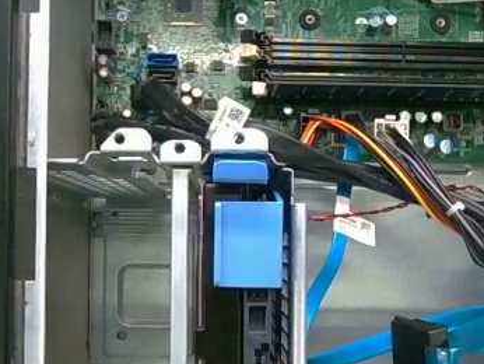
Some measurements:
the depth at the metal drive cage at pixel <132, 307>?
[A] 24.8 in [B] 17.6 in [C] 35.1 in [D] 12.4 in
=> [D]
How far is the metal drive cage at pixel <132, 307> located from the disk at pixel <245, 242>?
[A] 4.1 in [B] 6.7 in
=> [B]
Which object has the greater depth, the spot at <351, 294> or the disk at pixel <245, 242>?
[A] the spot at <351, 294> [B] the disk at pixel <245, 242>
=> [A]
